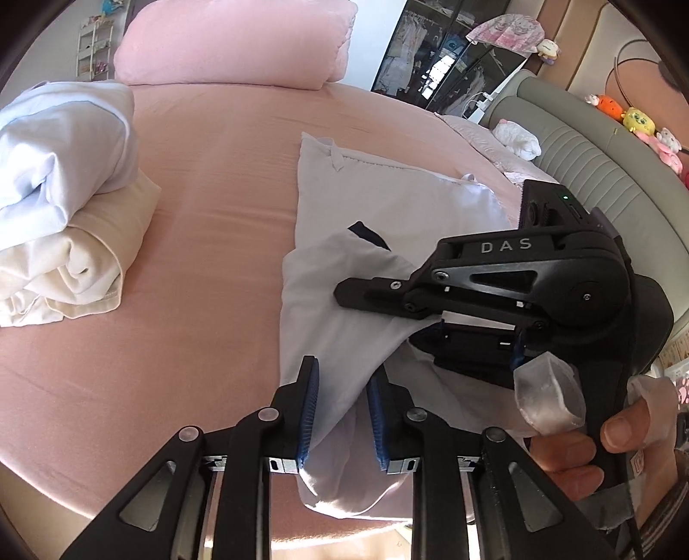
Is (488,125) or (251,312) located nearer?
(251,312)

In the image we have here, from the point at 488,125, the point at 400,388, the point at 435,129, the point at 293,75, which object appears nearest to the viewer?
the point at 400,388

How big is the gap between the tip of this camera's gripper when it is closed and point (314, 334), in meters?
0.021

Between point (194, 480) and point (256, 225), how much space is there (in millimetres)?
195

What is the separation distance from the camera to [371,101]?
763 mm

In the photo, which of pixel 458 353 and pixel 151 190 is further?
pixel 151 190

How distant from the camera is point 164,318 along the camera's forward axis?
0.136 m

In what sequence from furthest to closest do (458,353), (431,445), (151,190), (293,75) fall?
(293,75) → (151,190) → (458,353) → (431,445)

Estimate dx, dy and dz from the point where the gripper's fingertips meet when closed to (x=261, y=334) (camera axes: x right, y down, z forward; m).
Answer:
(-0.047, -0.011, 0.021)

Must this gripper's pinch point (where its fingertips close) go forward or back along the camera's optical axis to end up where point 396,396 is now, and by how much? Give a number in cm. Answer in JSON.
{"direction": "back", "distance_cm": 4.1}

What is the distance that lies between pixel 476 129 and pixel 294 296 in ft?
4.208

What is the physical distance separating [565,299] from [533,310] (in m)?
0.018

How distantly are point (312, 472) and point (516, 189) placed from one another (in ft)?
2.946

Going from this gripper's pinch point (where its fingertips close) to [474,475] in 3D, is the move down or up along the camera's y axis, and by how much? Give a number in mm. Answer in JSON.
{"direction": "down", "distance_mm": 18}

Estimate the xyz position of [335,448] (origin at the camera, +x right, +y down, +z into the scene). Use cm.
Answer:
(-0.2, 7.0, 10.7)

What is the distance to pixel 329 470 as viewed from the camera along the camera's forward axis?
102 millimetres

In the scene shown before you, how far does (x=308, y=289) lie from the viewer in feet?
0.511

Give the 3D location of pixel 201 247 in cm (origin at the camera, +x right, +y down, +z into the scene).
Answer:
(-10.5, -3.6, 17.8)

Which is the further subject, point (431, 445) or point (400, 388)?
point (400, 388)

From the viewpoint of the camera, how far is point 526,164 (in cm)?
78.6

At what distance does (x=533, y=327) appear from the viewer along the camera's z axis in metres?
0.094

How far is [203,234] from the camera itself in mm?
186

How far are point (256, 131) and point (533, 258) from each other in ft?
1.363

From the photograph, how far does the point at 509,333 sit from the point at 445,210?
24.2 cm

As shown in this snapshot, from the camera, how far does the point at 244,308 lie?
6.24 inches

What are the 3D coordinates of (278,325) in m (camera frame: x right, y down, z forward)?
(-0.038, 0.018, 0.158)

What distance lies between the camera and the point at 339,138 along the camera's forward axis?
402mm
